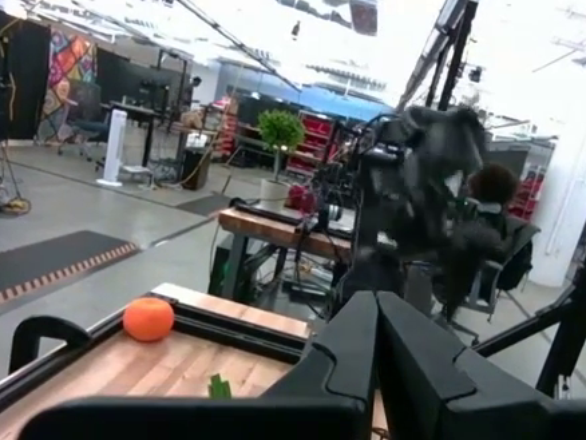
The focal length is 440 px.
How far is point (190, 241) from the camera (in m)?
3.932
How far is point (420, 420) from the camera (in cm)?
6.8
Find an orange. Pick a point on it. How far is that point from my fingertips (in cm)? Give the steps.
Where the fingertips would meet: pixel (382, 313), depth ≈ 11.0 cm
Orange: pixel (147, 314), depth ≈ 69.6 cm
Forward = object depth - fingertip depth = 69.6 - 11.0 = 58.6 cm
Right of the fingertips ≈ -32.4 cm
Down from the fingertips ≈ 10.6 cm
Straight-line distance = √(forward² + right² + down²) = √(58.6² + (-32.4)² + 10.6²) = 67.8 cm
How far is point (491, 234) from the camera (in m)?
0.488
